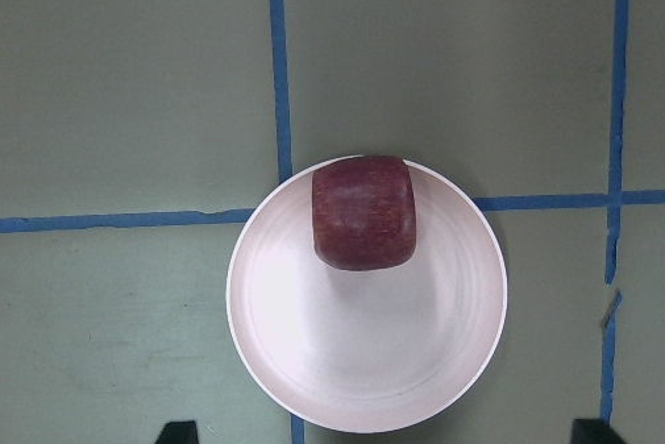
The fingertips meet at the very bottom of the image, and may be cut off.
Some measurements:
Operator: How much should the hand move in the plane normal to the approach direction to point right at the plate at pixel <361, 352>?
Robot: Go 0.1 cm left and 7.1 cm down.
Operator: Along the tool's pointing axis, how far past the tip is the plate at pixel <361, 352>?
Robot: 29.2 cm in the pointing direction.
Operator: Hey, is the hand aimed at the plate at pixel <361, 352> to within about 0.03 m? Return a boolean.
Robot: False
